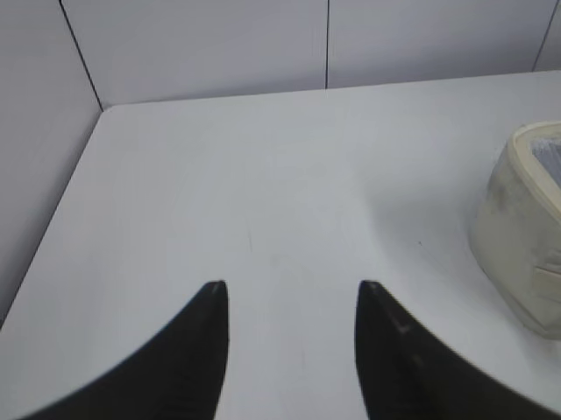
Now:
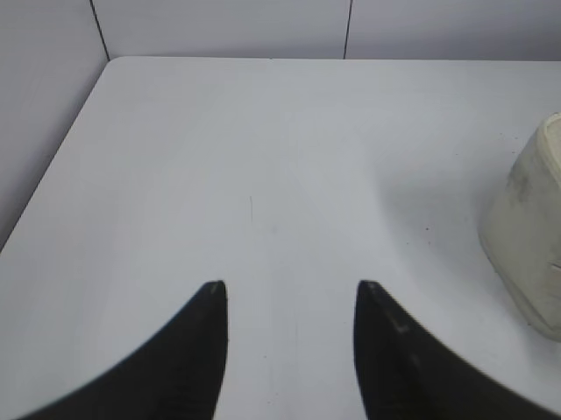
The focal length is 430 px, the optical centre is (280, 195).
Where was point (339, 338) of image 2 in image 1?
[345, 357]
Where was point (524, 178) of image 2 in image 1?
[501, 188]
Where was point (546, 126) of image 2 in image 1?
[514, 139]
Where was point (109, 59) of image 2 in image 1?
[102, 109]
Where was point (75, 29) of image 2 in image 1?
[69, 85]
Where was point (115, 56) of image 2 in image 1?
[108, 106]
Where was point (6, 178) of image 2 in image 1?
[14, 234]
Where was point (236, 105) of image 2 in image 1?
[227, 142]
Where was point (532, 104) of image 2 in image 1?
[507, 114]
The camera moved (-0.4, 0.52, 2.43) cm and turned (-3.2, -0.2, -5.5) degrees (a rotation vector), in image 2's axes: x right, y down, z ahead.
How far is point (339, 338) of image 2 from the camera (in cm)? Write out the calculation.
In image 1: (345, 357)
Lens distortion: small
Without the rotation = (345, 357) rotated by (3.2, 0.2, 5.5) degrees = (331, 336)
Disparity in x = 331 - 339 = -8 px, too small to triangulate
Estimated depth ≈ 37.5 cm
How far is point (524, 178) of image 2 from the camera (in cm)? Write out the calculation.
In image 1: (501, 188)
Lens distortion: small
Without the rotation = (501, 188) rotated by (3.2, 0.2, 5.5) degrees = (504, 185)
Disparity in x = 504 - 524 = -20 px
Pixels from centre = 504 - 280 = 224 px
Depth = (focal length * move right - pixels from centre * move ahead) / disparity = (430 * (-0.4) - 224 * 2.43) / (-20) = (-172 - 544.32) / (-20) = -716.32 / (-20) = 35.8 cm
